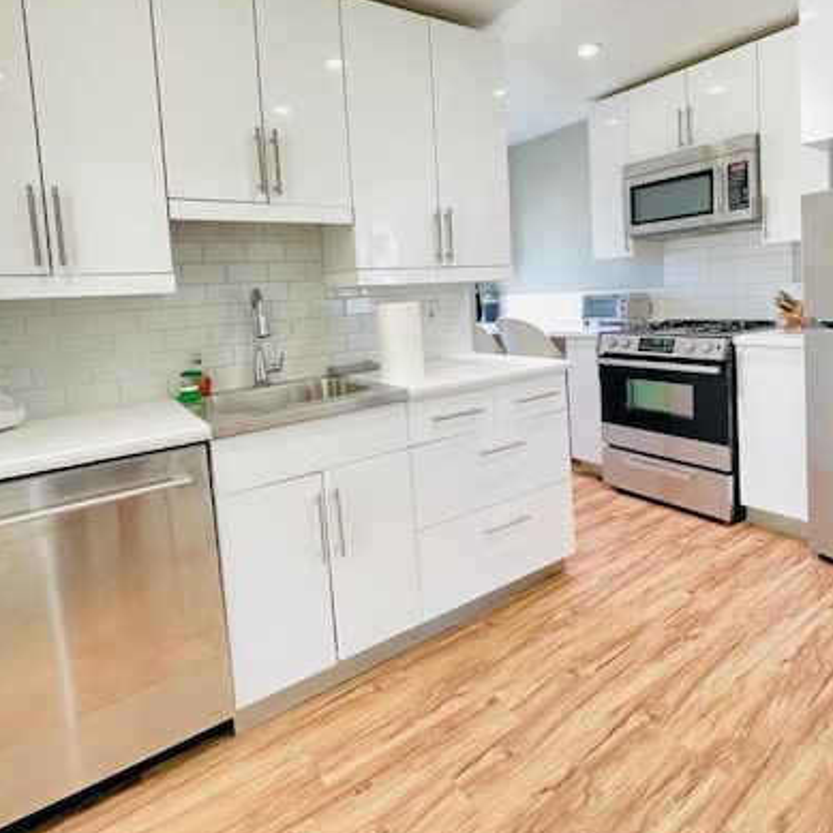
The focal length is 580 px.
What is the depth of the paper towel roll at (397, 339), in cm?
216.8
